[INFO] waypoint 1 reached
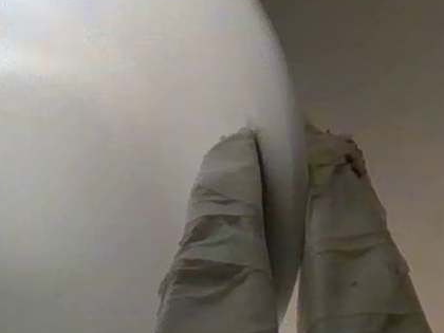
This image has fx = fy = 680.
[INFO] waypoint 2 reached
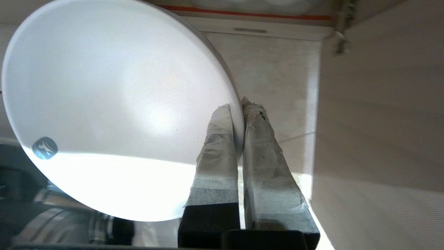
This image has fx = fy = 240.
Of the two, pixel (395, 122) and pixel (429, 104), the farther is pixel (395, 122).
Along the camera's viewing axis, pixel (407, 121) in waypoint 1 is 19.3 cm out.
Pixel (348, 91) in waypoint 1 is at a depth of 19.4 cm.
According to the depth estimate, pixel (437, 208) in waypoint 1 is 19.3 cm from the camera.
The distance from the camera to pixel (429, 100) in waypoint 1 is 19.4 cm.
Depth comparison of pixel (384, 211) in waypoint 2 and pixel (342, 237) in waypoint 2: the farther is pixel (342, 237) in waypoint 2.
